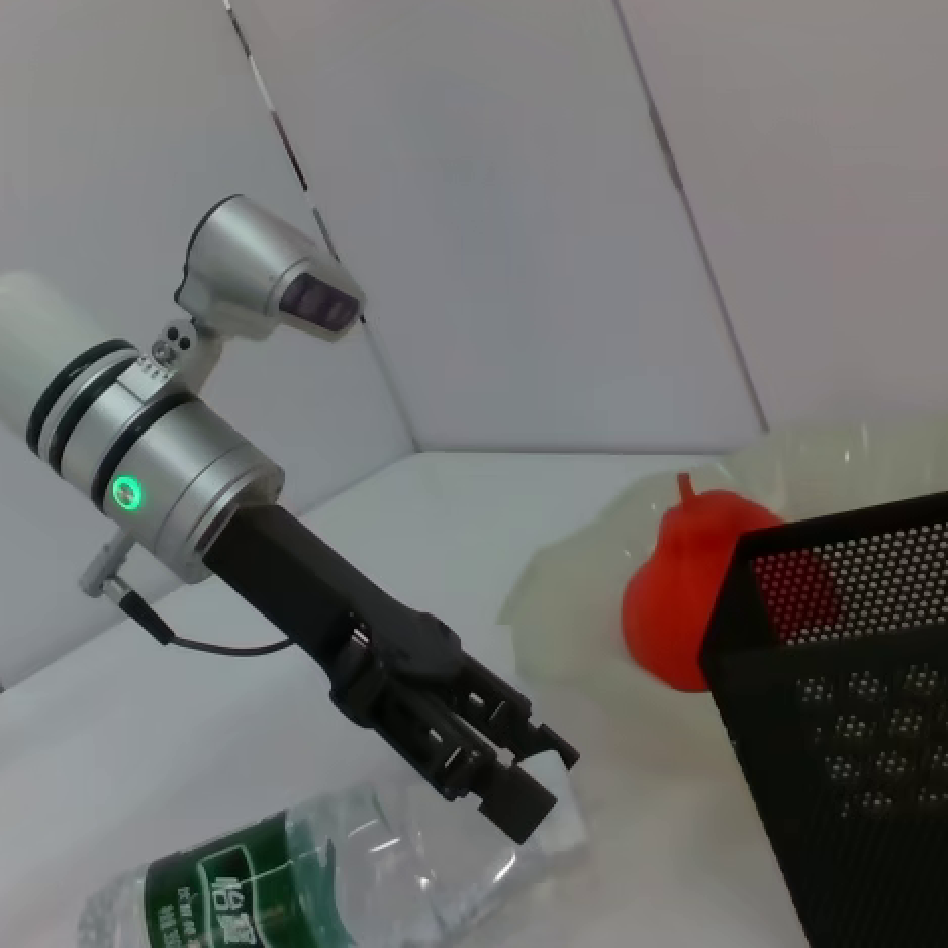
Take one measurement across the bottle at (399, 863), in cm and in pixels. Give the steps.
Real span ≈ 17.8 cm
Endpoints: (83, 911), (582, 836)
Apparent span = √((582 − 83)² + (911 − 836)²) = 505 px
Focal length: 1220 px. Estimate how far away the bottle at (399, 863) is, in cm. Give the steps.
Distance from the camera = focal length × real span ÷ apparent span = 1220 × 17.8 ÷ 505 = 43.0 cm
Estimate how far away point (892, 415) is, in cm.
63.9
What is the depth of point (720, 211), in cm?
66.9
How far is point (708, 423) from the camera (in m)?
0.754
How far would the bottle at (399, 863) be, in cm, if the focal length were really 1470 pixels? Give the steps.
Distance from the camera = focal length × real span ÷ apparent span = 1470 × 17.8 ÷ 505 = 51.8 cm
